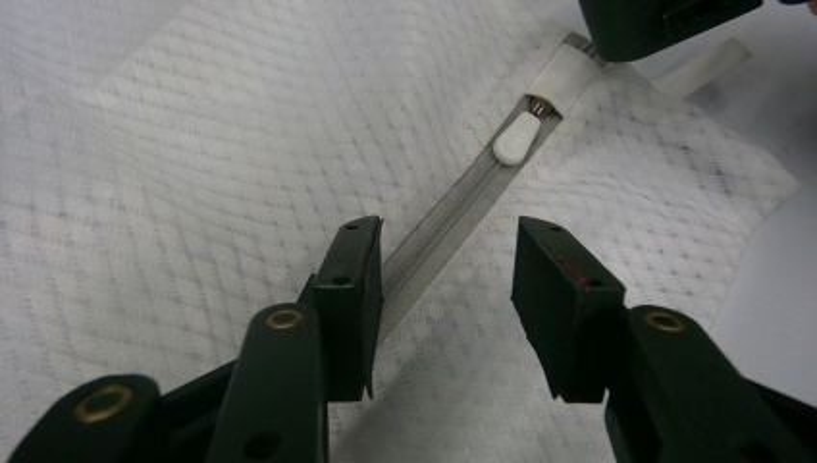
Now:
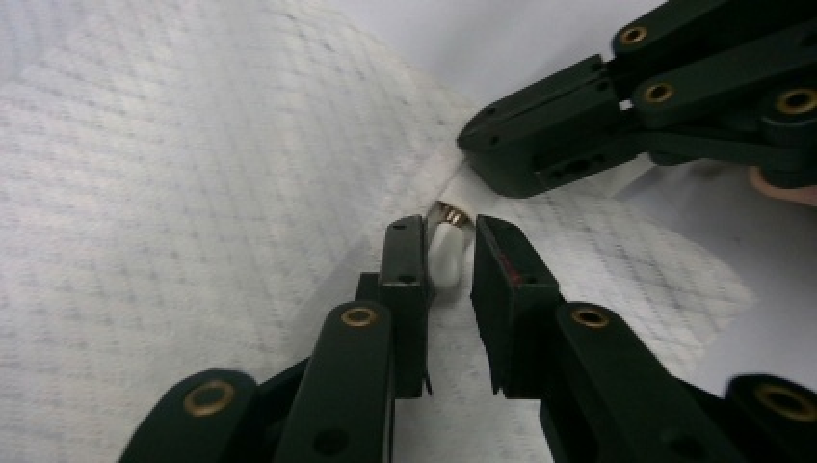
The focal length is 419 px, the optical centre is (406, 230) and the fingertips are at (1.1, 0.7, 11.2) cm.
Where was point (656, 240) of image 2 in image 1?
[712, 135]
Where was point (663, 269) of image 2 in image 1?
[719, 158]
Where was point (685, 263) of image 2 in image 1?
[739, 153]
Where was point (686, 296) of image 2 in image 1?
[737, 181]
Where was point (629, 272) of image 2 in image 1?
[687, 162]
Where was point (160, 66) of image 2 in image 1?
out of view
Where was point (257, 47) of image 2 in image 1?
out of view
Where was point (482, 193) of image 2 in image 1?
[574, 80]
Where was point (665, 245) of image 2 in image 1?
[721, 140]
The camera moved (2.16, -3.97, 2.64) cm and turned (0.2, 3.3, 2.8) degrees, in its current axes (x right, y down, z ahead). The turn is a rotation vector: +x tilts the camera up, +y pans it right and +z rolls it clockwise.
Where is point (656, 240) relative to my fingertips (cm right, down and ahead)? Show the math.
Same point in image 1: (712, 135)
Lens distortion: small
Corrected for the turn = (712, 135) rotated by (-0.2, -3.3, -2.8) degrees = (672, 126)
Shift in y = 126 - 240 = -114 px
Pixels from centre = 126 - 230 = -104 px
Depth = (focal length · move down - pixels from centre · move ahead) / shift = (419 · (-3.97) - (-104) · 2.64) / (-114) = (-1663.43 - (-274.56)) / (-114) = -1388.87 / (-114) = 12.2 cm
Right of the camera = (x - centre x) · depth / focal length = (656 - 406) · 12.2 / 419 = 7.3 cm
Down from the camera = (y - centre y) · depth / focal length = (240 - 230) · 12.2 / 419 = 0.3 cm
From the fingertips = (right, down, depth) - fingertips = (7.3, 0.3, 12.2) - (1.1, 0.7, 11.2) = (6.2, -0.4, 1.0) cm
Between the fingers? no
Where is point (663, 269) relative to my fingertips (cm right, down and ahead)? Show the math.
Same point in image 1: (719, 158)
Lens distortion: small
Corrected for the turn = (719, 158) rotated by (-0.2, -3.3, -2.8) degrees = (679, 148)
Shift in y = 148 - 269 = -121 px
Pixels from centre = 148 - 230 = -82 px
Depth = (focal length · move down - pixels from centre · move ahead) / shift = (419 · (-3.97) - (-82) · 2.64) / (-121) = (-1663.43 - (-216.48)) / (-121) = -1446.95 / (-121) = 12.0 cm
Right of the camera = (x - centre x) · depth / focal length = (663 - 406) · 12.0 / 419 = 7.4 cm
Down from the camera = (y - centre y) · depth / focal length = (269 - 230) · 12.0 / 419 = 1.1 cm
From the fingertips = (right, down, depth) - fingertips = (7.4, 1.1, 12.0) - (1.1, 0.7, 11.2) = (6.3, 0.4, 0.8) cm
Between the fingers? no
